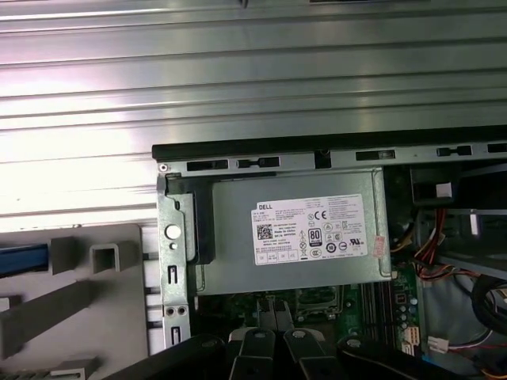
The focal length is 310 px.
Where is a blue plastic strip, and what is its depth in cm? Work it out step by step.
Position in the image: (23, 260)
Edge pixels: (22, 246), (25, 273)
Size in pixels = sqrt((25 - 22)**2 + (273 - 246)**2) = 27 px
Physical size ~ 2.5 cm
Depth = focal length * physical size / size in pixels = 310 * 2.5 / 27 = 28.7 cm
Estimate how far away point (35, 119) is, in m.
0.37
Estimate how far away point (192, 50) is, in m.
0.38
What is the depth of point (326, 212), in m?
0.21
